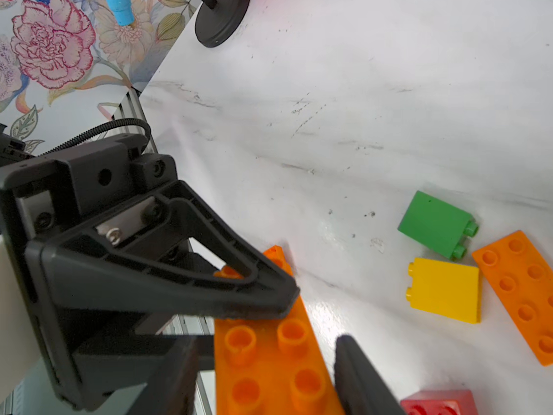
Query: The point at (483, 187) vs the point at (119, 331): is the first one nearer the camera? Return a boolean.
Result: false
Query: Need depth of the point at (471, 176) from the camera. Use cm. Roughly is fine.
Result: 24
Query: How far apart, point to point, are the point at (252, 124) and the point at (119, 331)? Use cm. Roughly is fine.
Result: 31
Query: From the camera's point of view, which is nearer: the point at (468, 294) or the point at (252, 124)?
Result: point at (468, 294)
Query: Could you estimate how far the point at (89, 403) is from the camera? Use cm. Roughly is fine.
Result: 12
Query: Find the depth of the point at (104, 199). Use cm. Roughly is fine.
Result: 13
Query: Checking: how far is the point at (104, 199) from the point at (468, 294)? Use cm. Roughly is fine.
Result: 21
